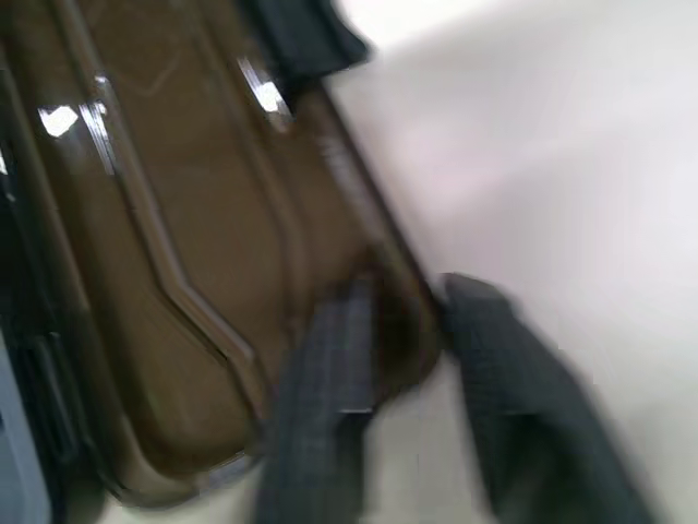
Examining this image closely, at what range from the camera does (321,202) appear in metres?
0.104

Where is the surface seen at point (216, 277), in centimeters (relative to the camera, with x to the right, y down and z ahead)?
(-3.0, 0.4, 10.0)

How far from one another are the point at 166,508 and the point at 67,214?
70 millimetres

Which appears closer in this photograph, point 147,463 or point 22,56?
point 147,463

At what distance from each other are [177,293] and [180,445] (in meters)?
0.033

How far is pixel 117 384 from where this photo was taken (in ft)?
0.305

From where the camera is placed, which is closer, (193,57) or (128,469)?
(128,469)

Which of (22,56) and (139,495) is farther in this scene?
(22,56)

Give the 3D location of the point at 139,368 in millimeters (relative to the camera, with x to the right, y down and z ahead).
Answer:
(-45, 24, 95)

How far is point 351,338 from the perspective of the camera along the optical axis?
71 mm

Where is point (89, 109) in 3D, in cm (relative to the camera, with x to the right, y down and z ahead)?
(-6.6, -4.0, 11.1)

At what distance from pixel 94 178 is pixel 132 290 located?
3.1 centimetres

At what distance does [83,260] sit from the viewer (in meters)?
0.100

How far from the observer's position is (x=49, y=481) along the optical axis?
0.080 metres

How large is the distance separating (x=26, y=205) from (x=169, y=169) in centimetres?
3.3

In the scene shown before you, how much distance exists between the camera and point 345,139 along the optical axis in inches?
4.22

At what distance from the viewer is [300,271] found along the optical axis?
3.89 inches

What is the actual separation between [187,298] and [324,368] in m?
0.047

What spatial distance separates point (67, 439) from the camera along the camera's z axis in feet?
0.275

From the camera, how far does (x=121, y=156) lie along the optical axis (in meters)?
0.108
